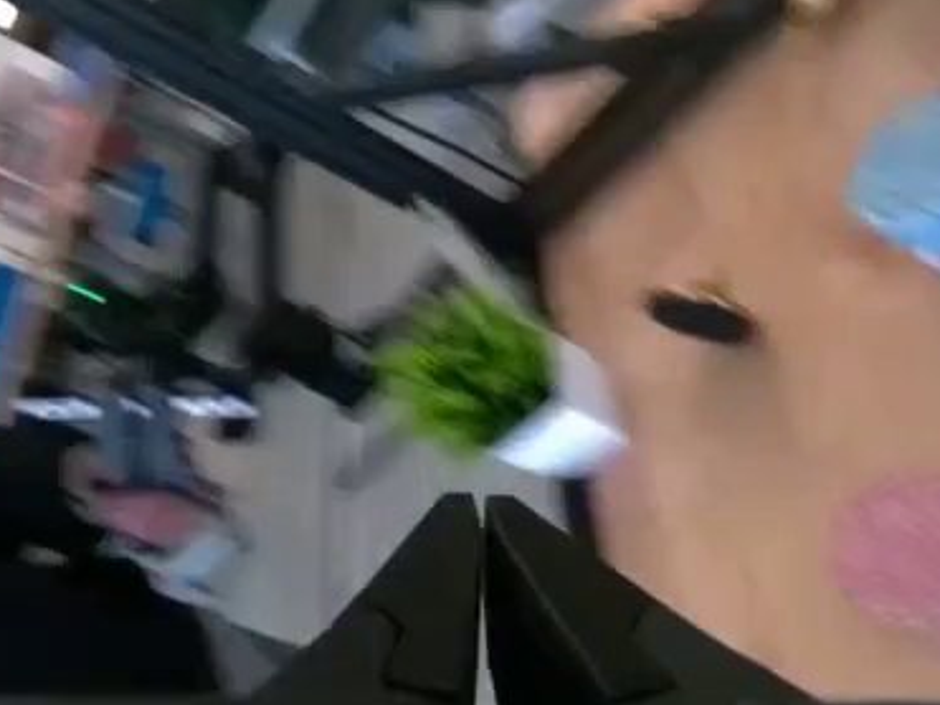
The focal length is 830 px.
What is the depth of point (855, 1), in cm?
49.1
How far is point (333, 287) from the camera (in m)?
3.359
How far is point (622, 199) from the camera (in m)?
0.619
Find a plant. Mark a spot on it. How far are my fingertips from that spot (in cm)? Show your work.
Where the fingertips would meet: pixel (489, 531), depth ~ 10.9 cm
Plant: pixel (467, 366), depth ~ 48.3 cm
Forward = object depth - fingertip depth = 48.3 - 10.9 = 37.4 cm
Right of the fingertips ~ 2.3 cm
Down from the fingertips ~ -3.3 cm
Straight-line distance = sqrt(forward**2 + right**2 + down**2) = sqrt(37.4**2 + 2.3**2 + (-3.3)**2) = 37.6 cm
